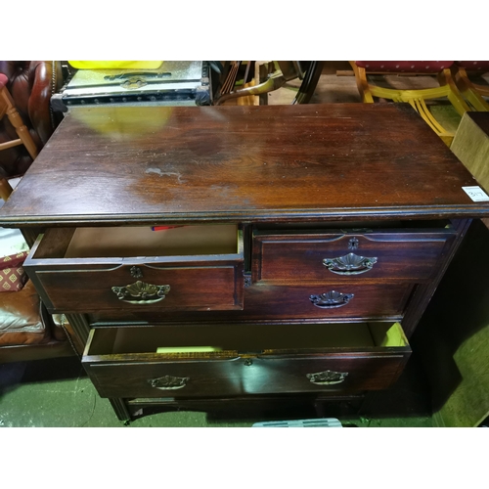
How far back from the lens is the spot at (206, 187)? In meters, please. Answer: 1.28 m
As seen in the photo, which lies farther from the camera: the wooden chair @ (416, 93) or the spot at (462, 266)? Answer: the wooden chair @ (416, 93)
What's the range from the camera to the spot at (58, 288)? In meters, please. Answer: 1.29 m
Estimate the distance from the camera to the open drawer @ (244, 358). In meters, please. Answer: 1.44 m
How far off is the drawer front @ (248, 377) from whoever took this picture? In meters, please. Answer: 1.50 m
